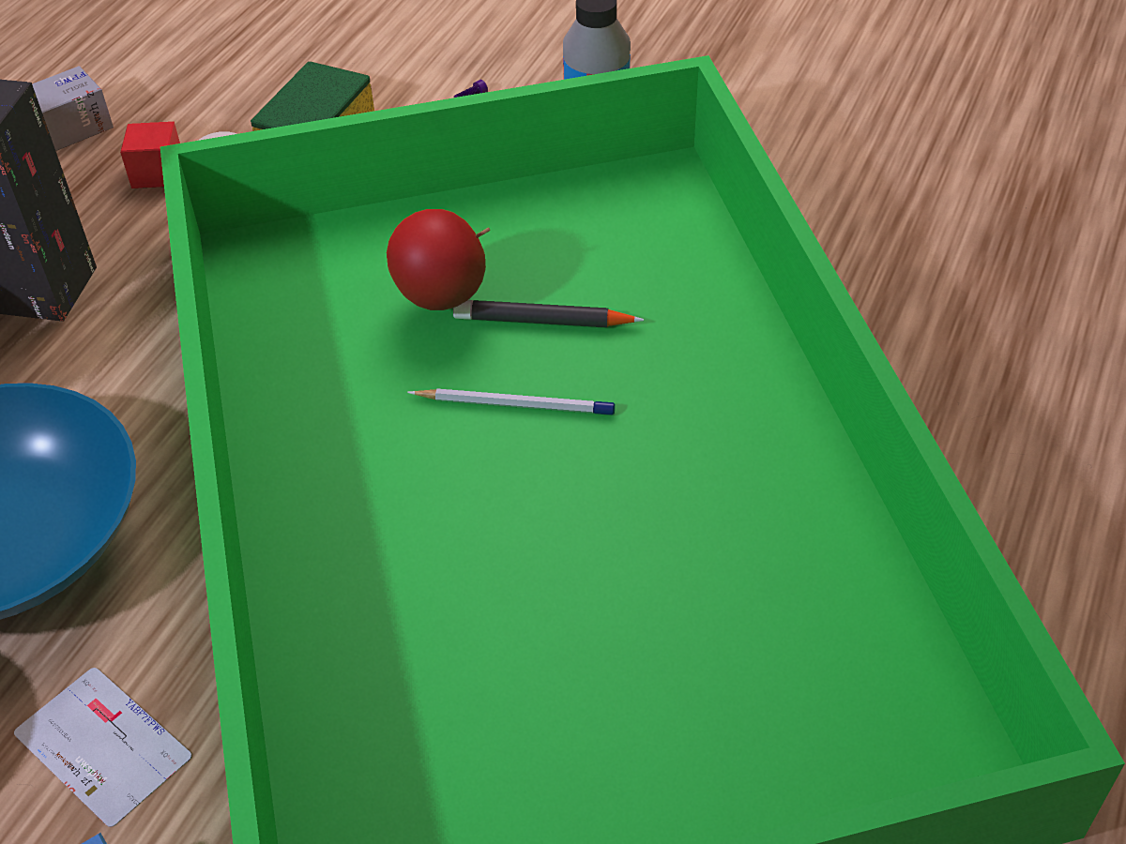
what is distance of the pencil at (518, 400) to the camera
89.4cm
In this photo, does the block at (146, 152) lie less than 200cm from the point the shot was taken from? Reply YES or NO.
YES
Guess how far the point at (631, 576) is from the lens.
80.8cm
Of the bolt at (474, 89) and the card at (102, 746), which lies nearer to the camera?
the card
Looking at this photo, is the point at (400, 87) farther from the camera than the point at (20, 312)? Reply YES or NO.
YES
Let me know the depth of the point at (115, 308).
97.6cm
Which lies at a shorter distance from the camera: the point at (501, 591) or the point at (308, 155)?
the point at (501, 591)
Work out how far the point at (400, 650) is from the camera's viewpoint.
77.8cm
